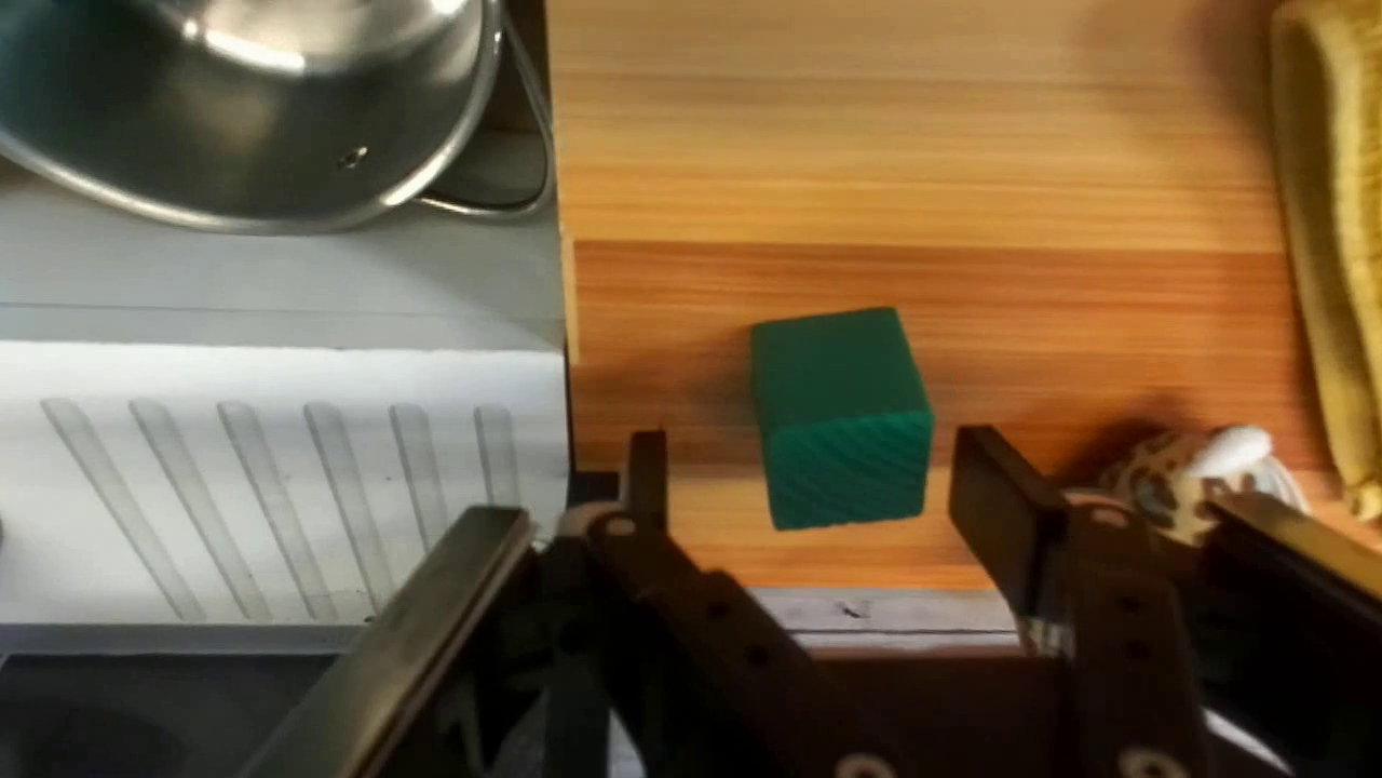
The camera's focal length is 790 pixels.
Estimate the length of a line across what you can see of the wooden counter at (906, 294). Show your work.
True size ≈ 13.9 cm
Endpoints: (567, 294), (1295, 294)
Size in the image = 1295 - 567 = 728 px
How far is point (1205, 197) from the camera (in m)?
0.14
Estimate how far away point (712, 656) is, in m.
0.08
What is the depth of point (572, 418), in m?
0.17
